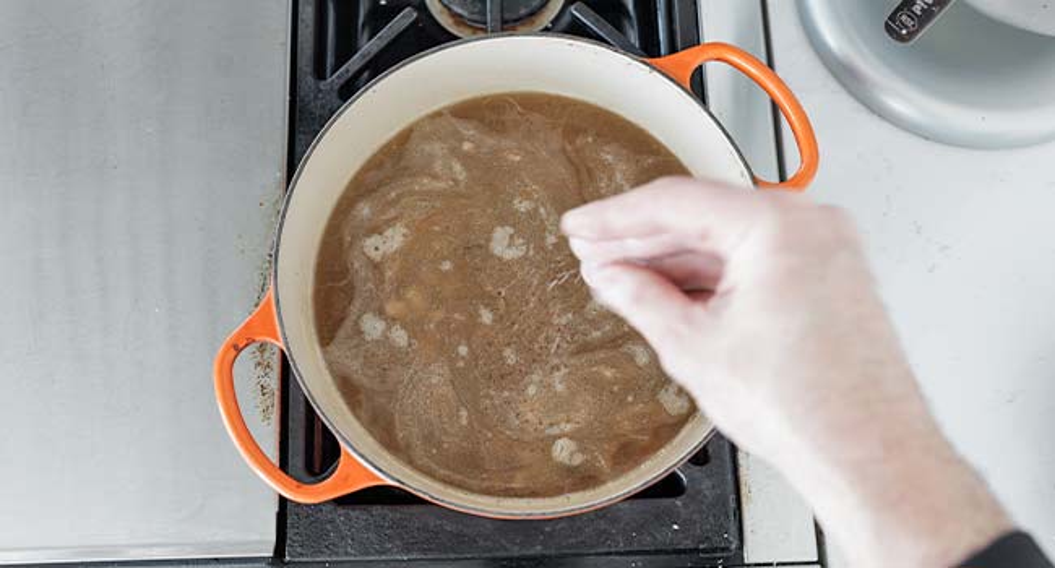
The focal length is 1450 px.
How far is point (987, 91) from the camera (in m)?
0.84
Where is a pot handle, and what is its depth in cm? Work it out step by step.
Position in the image: (245, 440)
Endpoints: (228, 338), (323, 500)
Size in pixels = √((323 - 228)² + (500 - 338)²) = 188 px
Physical size ≈ 9.7 cm
Depth = focal length · physical size / size in pixels = 1450 · 9.7 / 188 = 74.8 cm
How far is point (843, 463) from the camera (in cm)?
55.9
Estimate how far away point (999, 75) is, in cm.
83.7
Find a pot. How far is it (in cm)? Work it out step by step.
Position in the image: (404, 107)
Endpoints: (239, 448), (721, 44)
Size in pixels = √((721 - 239)² + (448 - 44)²) = 629 px
Physical size ≈ 35.6 cm
Depth = focal length · physical size / size in pixels = 1450 · 35.6 / 629 = 82.1 cm
